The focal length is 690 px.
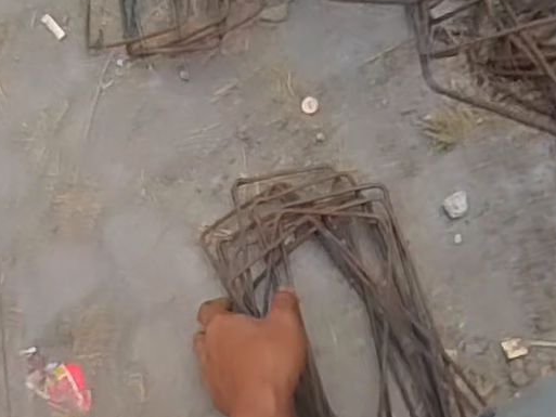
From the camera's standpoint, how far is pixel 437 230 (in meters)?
0.64

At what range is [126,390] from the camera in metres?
0.62

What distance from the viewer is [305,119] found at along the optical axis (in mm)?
663

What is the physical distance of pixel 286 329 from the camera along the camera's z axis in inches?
19.97

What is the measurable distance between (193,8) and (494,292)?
0.38 m

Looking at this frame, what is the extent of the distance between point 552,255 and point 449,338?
4.44 inches

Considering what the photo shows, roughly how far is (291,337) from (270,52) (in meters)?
0.29

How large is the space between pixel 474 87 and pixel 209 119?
0.793 feet

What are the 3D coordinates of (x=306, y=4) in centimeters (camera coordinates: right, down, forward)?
(2.2, -18.9, 68.2)

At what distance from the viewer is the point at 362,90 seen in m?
0.66

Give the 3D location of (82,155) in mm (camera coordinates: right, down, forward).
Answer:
(-190, -51, 657)

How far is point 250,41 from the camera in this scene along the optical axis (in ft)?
2.22

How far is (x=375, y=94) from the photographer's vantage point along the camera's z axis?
666mm

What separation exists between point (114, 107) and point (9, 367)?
0.27 m

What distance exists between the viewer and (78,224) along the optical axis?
645 mm

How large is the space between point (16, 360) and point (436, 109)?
0.45m

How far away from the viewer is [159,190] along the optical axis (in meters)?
0.66

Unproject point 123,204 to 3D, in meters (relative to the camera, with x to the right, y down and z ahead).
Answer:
(-0.149, -0.004, 0.649)
